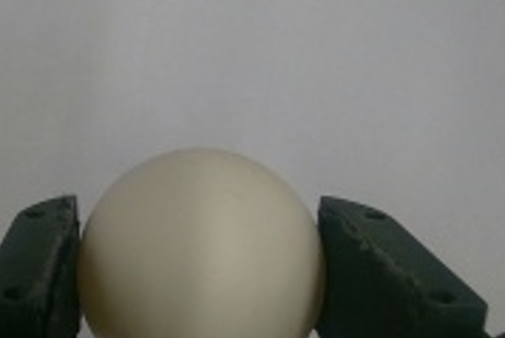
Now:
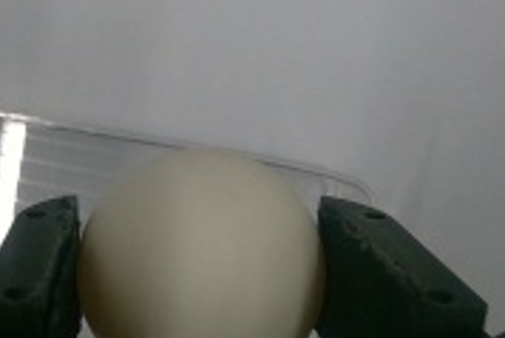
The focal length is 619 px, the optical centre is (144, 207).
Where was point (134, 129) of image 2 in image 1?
out of view
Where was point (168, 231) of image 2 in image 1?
moved
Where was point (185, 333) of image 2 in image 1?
moved
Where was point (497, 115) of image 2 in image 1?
out of view
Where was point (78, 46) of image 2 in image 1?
out of view
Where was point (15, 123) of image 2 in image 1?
out of view
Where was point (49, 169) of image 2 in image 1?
out of view
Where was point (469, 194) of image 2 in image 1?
out of view
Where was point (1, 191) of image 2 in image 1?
out of view
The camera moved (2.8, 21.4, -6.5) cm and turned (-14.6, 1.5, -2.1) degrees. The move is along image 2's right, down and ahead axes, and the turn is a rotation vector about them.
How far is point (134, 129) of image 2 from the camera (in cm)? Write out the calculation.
Match in image 1: out of view, so can't triangulate
Depth ≈ 28.4 cm
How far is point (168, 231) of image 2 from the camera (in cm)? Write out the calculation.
Match in image 1: it moved, so can't triangulate
Depth ≈ 8.0 cm
